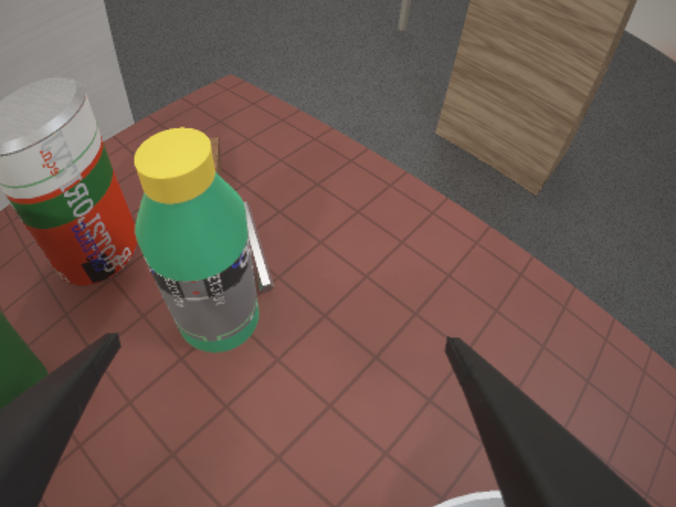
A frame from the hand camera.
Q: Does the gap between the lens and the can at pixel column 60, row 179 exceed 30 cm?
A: No
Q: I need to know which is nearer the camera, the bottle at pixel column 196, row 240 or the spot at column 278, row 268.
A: bottle at pixel column 196, row 240
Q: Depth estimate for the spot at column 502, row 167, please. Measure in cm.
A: 142.2
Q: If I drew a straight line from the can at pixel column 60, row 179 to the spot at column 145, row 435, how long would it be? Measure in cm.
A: 14.1
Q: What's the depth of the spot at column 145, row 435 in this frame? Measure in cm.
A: 20.0
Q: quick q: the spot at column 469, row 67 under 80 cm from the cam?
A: No
